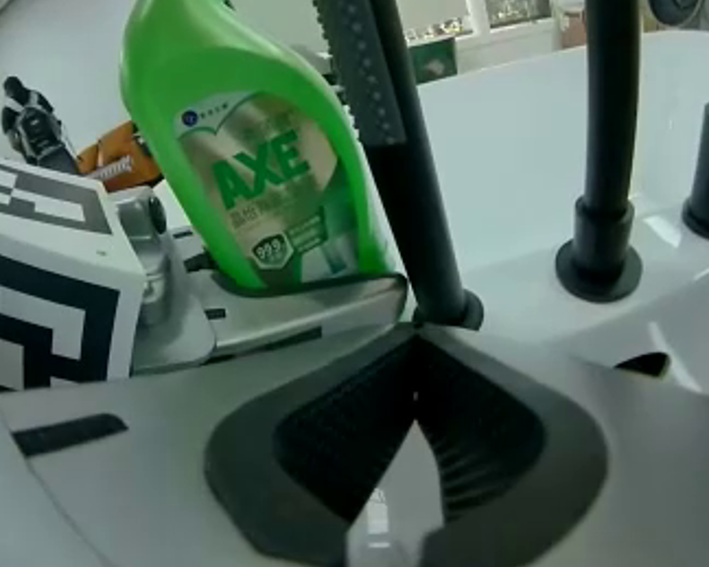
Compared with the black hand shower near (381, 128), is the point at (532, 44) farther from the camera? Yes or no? yes
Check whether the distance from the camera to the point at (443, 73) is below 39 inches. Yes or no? no
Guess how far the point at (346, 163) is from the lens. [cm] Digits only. 13.7
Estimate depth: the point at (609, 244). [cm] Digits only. 14.3
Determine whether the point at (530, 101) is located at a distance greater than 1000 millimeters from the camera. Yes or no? no
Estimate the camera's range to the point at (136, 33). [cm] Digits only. 8.8
